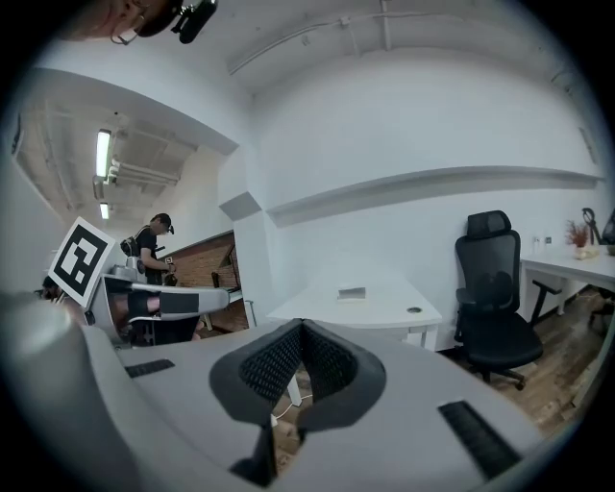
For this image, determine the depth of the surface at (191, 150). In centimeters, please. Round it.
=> Around 191 centimeters.
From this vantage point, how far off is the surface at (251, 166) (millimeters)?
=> That's 1113 millimeters.
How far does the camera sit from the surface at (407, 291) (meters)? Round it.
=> I'd say 0.72 meters.
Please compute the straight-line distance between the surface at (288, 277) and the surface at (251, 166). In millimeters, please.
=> My estimate is 1040 millimeters.
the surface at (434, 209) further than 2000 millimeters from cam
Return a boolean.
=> false
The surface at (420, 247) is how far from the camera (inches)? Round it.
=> It's roughly 35 inches from the lens.
